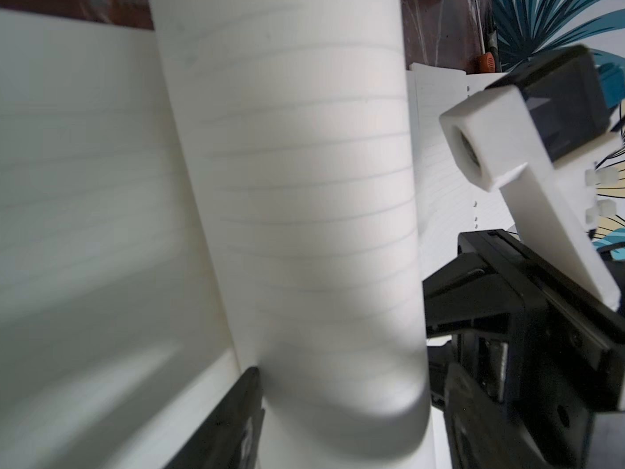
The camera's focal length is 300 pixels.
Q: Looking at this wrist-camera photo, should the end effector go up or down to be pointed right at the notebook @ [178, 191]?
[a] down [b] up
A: b
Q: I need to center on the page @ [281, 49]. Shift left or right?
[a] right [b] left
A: b
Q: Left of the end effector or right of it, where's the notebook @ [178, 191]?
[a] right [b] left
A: b
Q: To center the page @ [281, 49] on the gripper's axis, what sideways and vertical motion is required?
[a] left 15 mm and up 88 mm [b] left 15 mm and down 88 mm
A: a
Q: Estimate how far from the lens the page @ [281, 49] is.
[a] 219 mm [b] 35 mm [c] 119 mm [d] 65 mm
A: d
